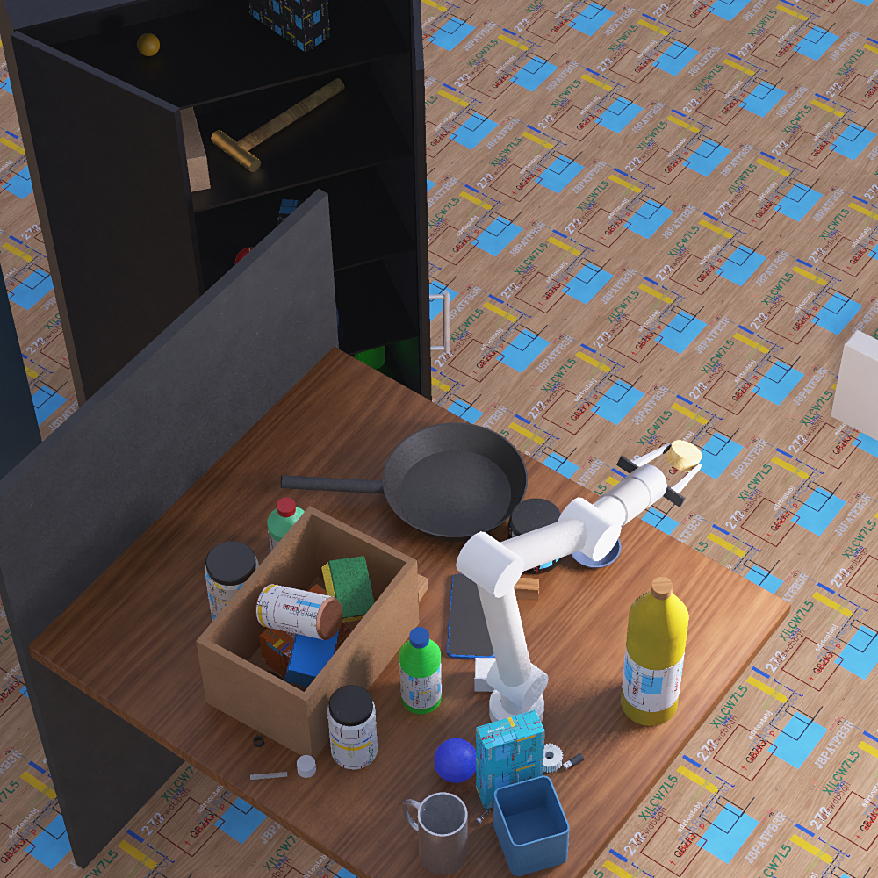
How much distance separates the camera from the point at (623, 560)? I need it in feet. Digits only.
12.1
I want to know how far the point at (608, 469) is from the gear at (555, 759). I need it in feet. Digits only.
4.5
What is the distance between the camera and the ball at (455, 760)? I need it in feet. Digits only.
11.1
